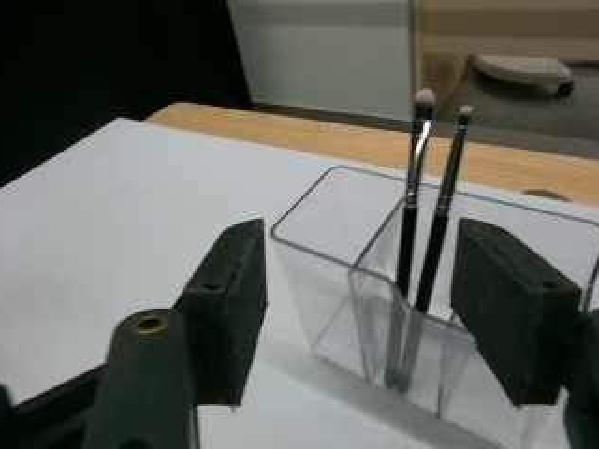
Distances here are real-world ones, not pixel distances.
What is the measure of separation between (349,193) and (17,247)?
1.132ft

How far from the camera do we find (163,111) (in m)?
0.64

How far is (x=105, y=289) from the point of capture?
1.084 ft

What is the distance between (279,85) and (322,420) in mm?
1646

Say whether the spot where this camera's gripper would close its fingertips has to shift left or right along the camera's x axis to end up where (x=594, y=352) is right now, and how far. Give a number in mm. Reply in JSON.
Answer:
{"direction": "right", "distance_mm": 29}

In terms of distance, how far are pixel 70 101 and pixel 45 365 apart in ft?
3.85

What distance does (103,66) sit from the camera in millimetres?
1303

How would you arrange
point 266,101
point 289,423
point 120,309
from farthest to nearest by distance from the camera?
point 266,101 > point 120,309 > point 289,423

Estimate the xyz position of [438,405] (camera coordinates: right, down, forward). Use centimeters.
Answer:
(6.9, 8.9, 19.6)

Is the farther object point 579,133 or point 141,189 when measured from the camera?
point 579,133

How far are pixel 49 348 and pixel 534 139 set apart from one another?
151.5cm

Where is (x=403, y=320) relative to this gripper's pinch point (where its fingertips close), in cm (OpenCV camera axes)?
(2.6, 3.3, 5.1)

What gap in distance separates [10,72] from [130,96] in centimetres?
36.3

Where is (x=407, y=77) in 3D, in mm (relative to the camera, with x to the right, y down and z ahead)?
(376, -513, 1395)

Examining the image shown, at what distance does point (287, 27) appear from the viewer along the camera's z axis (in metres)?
1.51

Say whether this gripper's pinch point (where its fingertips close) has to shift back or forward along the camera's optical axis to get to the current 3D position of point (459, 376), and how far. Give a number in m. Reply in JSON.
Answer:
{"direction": "forward", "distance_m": 0.055}

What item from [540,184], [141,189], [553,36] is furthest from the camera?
[553,36]

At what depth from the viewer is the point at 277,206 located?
0.37 meters

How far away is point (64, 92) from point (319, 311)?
129.7 centimetres

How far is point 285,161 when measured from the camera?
1.378 ft

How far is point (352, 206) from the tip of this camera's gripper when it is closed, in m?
0.11

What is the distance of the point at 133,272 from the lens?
13.34 inches

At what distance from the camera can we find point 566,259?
16.4 centimetres

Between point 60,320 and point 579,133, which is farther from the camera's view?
point 579,133

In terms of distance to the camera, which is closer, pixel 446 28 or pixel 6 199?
pixel 6 199

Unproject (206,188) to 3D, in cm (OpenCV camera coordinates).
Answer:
(-9.2, -3.6, 41.2)

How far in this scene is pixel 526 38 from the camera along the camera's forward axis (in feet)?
3.75
